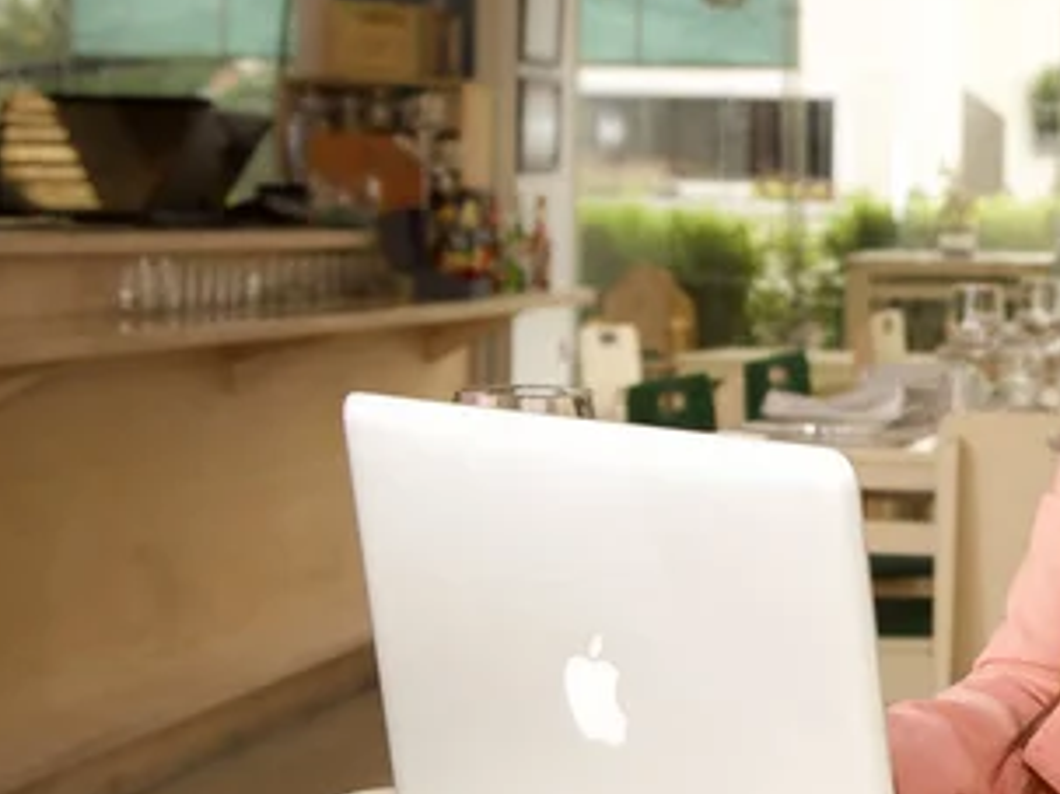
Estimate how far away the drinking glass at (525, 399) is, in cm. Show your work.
Endpoints: (458, 392), (592, 406)
Physical span ≈ 6.7 cm
Apparent span = √((592 − 458)² + (406 − 392)²) = 135 px
Focal length ≈ 2690 px
Distance from the camera = focal length × physical span ÷ apparent span = 2690 × 6.7 ÷ 135 = 133.5 cm
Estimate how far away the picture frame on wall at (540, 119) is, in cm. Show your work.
Endpoints: (539, 77), (539, 173)
Physical span ≈ 35.9 cm
Apparent span = 173 − 77 = 96 px
Distance from the camera = focal length × physical span ÷ apparent span = 2690 × 35.9 ÷ 96 = 1005.9 cm
